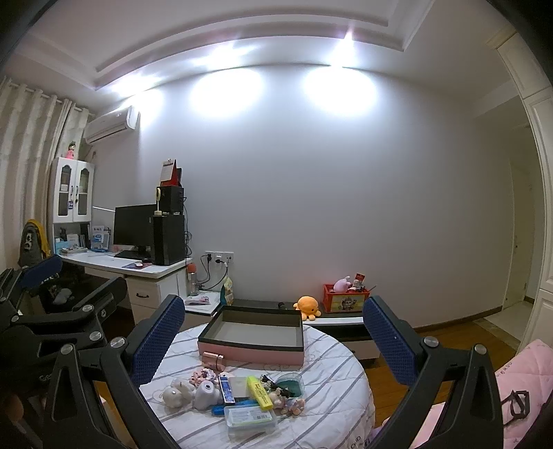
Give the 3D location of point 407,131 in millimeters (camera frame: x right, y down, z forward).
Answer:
(1223, -960, 1472)

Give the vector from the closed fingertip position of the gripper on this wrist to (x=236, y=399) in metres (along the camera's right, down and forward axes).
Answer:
(-0.070, 0.282, 0.195)

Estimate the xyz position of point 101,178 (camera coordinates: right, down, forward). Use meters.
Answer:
(-1.922, -0.663, 1.759)

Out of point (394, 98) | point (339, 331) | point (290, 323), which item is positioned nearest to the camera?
point (290, 323)

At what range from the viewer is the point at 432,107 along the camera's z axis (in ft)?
4.608

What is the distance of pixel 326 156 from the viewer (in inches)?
61.37

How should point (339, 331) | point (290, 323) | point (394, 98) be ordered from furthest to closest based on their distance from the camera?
1. point (394, 98)
2. point (339, 331)
3. point (290, 323)

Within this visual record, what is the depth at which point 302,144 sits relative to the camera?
156.6 cm

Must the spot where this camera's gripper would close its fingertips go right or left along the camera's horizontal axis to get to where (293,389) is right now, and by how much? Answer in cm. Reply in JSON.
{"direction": "right", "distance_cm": 4.1}

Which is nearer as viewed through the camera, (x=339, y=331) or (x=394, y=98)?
(x=339, y=331)

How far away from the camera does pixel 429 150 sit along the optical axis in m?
1.464

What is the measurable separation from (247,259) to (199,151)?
0.994 metres

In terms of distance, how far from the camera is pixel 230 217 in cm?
165.2

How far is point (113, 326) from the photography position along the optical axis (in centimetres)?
154.2

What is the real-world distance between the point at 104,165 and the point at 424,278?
3.484 meters

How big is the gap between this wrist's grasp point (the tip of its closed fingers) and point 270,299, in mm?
1618

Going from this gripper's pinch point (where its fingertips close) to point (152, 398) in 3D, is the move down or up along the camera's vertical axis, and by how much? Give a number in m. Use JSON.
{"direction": "down", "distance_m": 0.297}

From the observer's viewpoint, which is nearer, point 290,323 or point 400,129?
point 290,323

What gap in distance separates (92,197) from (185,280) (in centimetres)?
164.3

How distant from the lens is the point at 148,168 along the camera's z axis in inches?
66.53

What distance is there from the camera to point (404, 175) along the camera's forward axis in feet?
4.968

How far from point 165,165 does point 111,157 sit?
1044mm

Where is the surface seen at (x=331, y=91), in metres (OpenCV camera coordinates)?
(0.520, -1.279, 1.503)

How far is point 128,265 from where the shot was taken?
131.0 cm

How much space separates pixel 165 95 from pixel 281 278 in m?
2.135

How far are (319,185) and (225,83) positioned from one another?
1311 millimetres

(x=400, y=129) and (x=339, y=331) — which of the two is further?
(x=400, y=129)
